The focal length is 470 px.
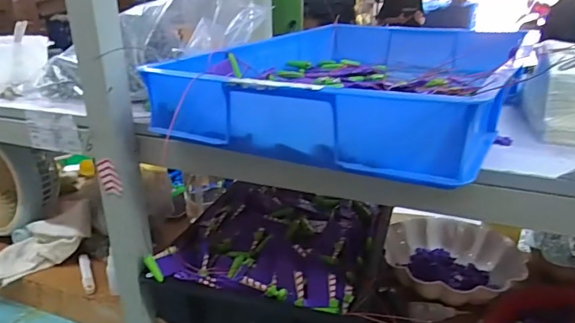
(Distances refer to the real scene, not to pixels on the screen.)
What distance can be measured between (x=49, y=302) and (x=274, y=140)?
0.558 m

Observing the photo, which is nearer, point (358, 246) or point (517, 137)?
point (517, 137)

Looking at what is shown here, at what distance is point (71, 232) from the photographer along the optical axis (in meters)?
0.808

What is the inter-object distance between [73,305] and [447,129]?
2.157 feet

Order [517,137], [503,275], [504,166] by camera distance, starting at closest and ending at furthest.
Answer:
[504,166]
[517,137]
[503,275]

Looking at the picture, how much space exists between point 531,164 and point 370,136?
17.0 centimetres

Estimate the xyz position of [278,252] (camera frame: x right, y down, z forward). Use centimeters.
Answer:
(-1.4, 13.1, 66.5)

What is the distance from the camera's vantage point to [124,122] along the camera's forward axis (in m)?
0.591

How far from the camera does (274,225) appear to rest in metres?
0.718

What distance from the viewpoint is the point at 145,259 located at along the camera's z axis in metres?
0.631

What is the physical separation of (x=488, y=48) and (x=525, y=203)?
0.888m

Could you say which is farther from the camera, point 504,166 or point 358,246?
point 358,246

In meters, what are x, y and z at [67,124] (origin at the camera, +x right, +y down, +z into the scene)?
(-0.309, -0.052, 0.651)

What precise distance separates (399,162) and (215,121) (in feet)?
0.639

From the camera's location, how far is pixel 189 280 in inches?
24.42

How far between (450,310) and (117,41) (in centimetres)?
58.5

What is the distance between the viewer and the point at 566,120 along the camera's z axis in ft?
1.688

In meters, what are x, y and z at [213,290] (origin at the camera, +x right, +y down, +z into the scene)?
(-0.099, 0.173, 0.617)

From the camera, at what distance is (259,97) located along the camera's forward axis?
46.6 cm

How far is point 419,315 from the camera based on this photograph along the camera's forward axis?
2.257 feet

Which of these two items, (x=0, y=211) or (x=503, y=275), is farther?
(x=0, y=211)

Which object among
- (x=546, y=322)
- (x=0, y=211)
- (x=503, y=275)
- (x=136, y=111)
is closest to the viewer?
(x=136, y=111)

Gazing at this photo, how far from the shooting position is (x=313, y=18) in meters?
1.320
